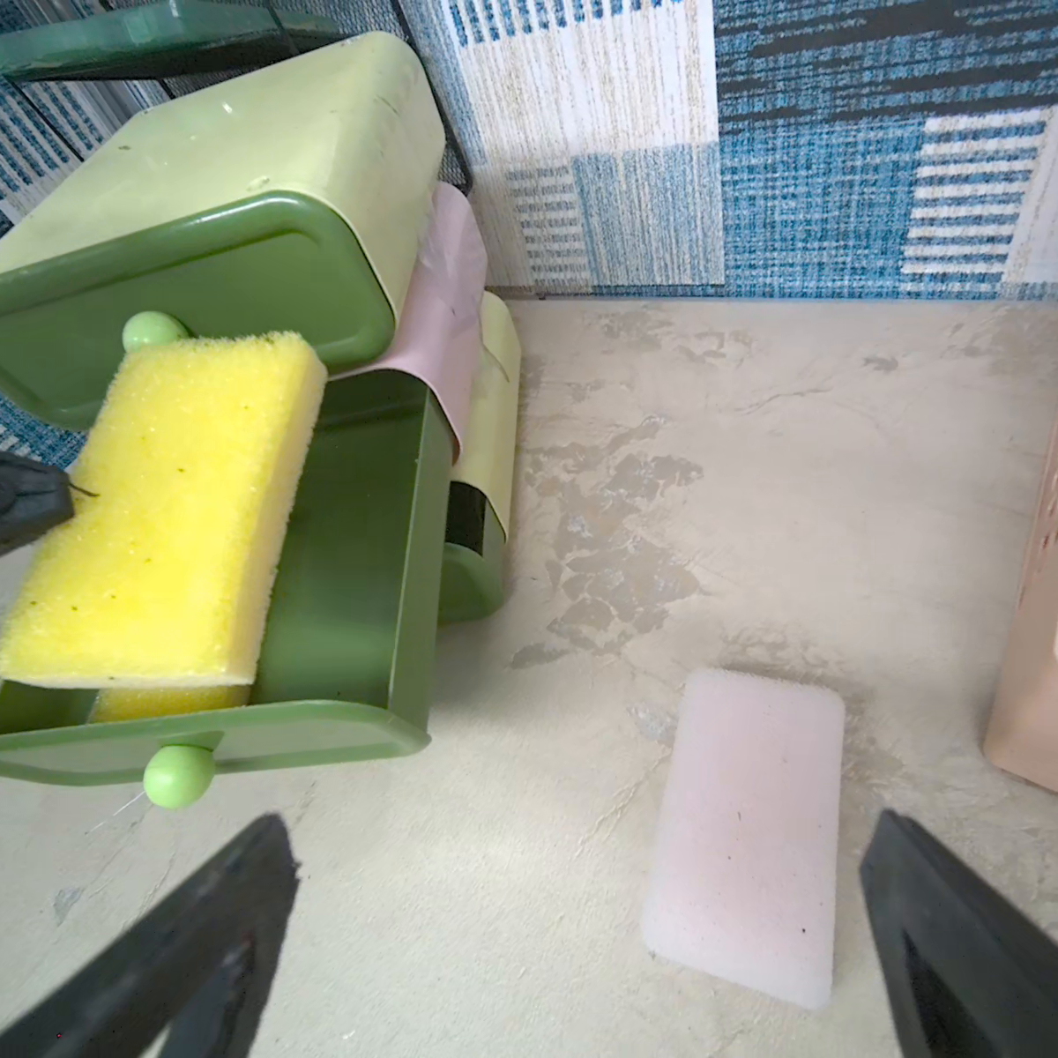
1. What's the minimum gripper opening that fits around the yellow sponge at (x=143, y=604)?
Best guess: 6.8 centimeters.
